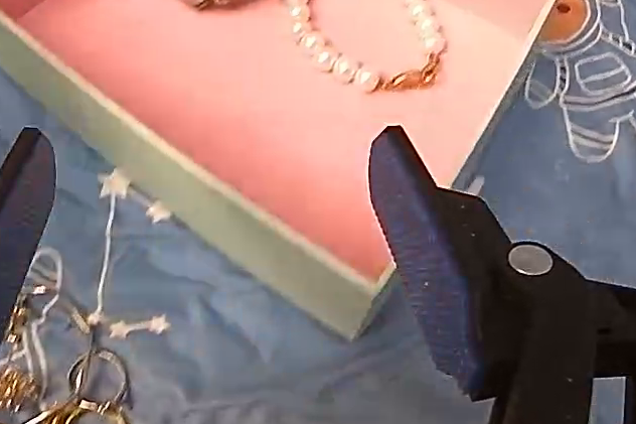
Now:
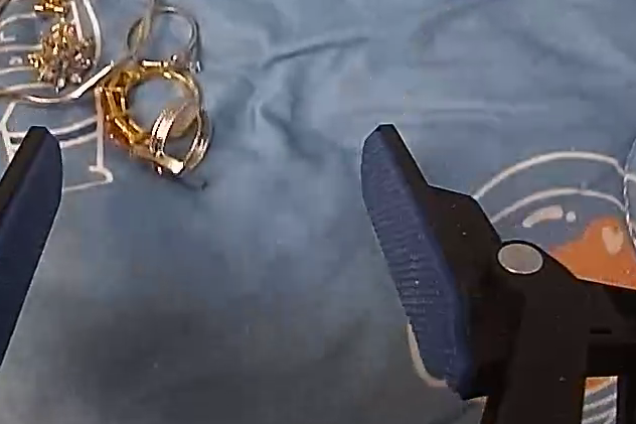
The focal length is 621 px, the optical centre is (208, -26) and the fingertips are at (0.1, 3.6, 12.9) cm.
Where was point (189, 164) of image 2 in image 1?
out of view
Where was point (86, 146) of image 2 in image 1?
out of view
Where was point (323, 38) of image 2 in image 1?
[231, 401]
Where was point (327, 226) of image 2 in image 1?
out of view
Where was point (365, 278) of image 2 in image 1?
out of view
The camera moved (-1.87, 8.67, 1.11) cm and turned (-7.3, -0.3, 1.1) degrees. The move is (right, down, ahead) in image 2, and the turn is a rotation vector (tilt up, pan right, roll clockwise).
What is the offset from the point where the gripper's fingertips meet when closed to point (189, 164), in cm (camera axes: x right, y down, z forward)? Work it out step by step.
Same point in image 1: out of view, so can't triangulate
Depth ≈ 13.7 cm
Right of the camera = (x − centre x) × depth / focal length = (189 − 208) × 13.7 / 621 = -0.4 cm
Down from the camera = (y − centre y) × depth / focal length = (164 − (-26)) × 13.7 / 621 = 4.2 cm
From the fingertips = (right, down, depth) − fingertips = (-0.4, 4.2, 13.7) − (0.1, 3.6, 12.9) = (-0.5, 0.6, 0.8) cm
Between the fingers? maybe
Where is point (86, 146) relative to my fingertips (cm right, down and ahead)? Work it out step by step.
Same point in image 1: out of view, so can't triangulate
Depth ≈ 14.1 cm
Right of the camera ≈ -2.9 cm
Down from the camera ≈ 4.1 cm
From the fingertips = (right, down, depth) − fingertips = (-2.9, 4.1, 14.1) − (0.1, 3.6, 12.9) = (-3.0, 0.5, 1.2) cm
Between the fingers? maybe
